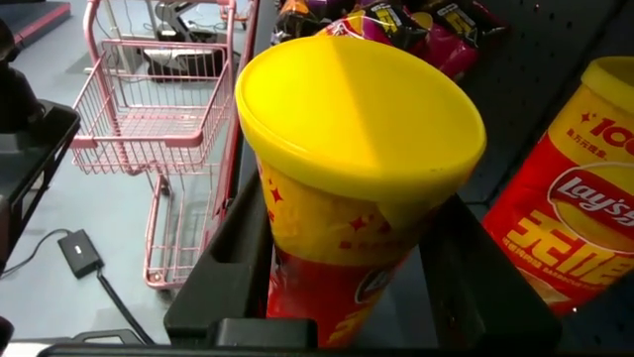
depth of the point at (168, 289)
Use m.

1.16 meters

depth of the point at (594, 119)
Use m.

0.14 meters

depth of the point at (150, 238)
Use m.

1.24 meters

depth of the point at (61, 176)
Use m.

1.68 meters

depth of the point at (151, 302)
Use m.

1.20 meters

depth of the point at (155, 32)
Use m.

2.54 meters

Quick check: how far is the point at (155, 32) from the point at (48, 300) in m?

2.10 meters

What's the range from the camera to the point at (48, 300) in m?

1.21 meters

